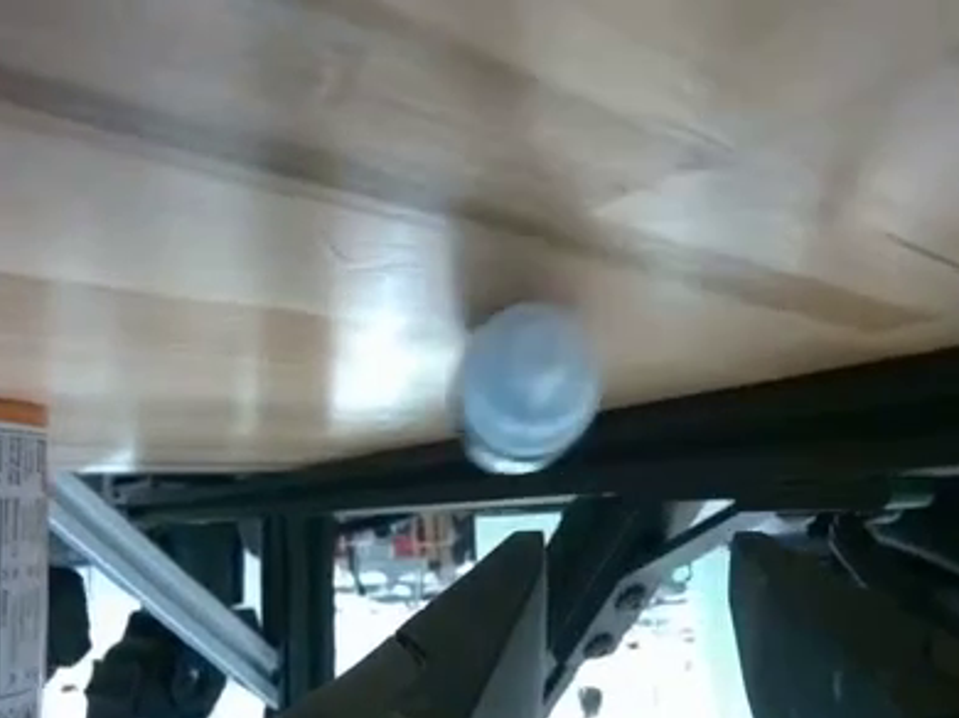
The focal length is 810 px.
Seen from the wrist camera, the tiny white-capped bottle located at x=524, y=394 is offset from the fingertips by 0.7 in left.
